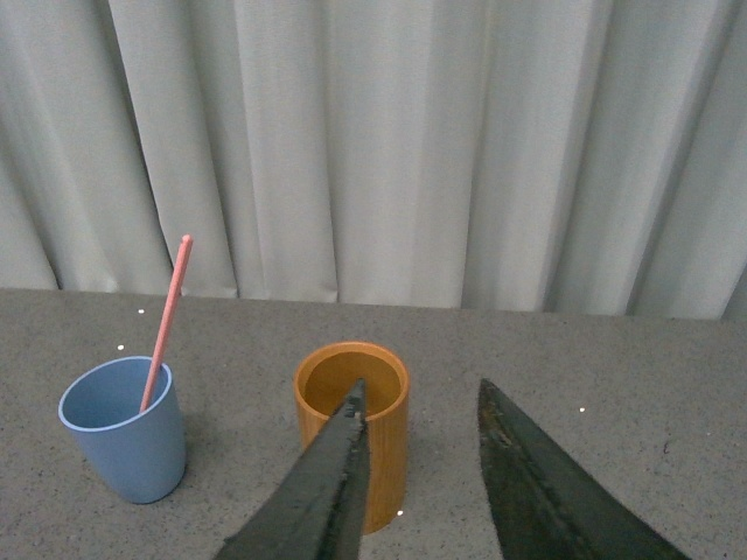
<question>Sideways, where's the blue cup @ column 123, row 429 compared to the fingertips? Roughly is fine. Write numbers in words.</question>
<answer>left: nineteen centimetres</answer>
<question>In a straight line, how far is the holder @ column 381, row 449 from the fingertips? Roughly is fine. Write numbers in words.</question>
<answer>twenty-three centimetres</answer>
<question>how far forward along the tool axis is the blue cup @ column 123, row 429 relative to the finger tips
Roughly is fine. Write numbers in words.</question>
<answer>sixteen centimetres</answer>
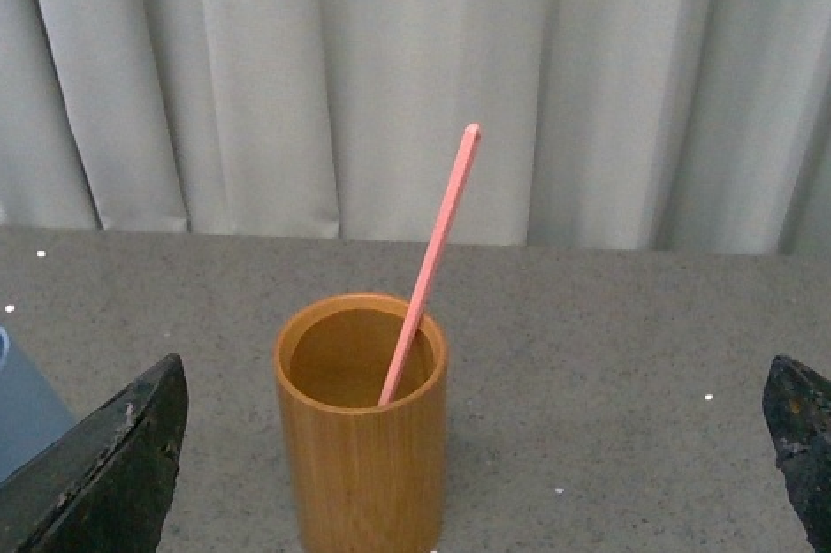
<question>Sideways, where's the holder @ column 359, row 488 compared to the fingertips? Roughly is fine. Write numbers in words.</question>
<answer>left: three centimetres</answer>
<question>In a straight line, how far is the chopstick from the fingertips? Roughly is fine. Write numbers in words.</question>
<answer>twenty-four centimetres</answer>
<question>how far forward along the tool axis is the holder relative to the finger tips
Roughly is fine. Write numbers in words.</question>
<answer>fourteen centimetres</answer>
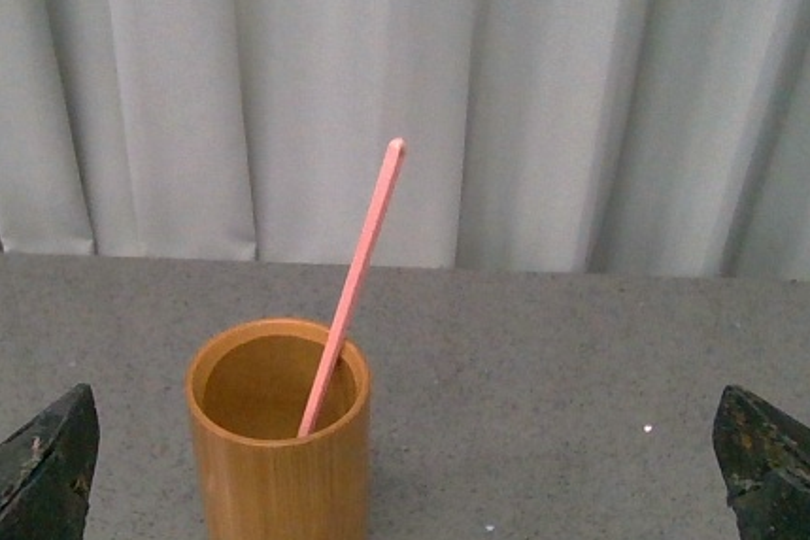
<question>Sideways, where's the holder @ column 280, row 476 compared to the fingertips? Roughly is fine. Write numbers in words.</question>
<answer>left: three centimetres</answer>
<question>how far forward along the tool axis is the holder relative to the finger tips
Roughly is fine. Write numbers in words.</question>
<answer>fourteen centimetres</answer>
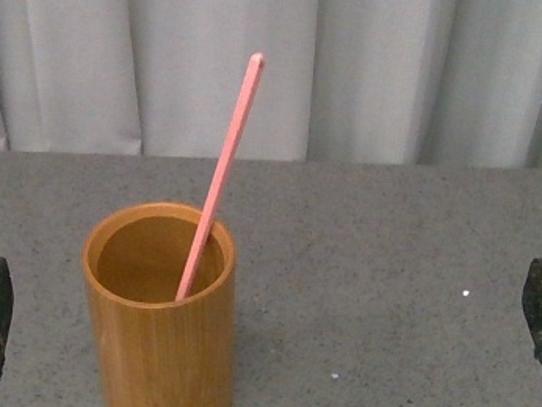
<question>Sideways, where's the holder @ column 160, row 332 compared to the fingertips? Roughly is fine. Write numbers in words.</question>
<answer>left: three centimetres</answer>
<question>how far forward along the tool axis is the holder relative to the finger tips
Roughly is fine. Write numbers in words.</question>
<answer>fourteen centimetres</answer>
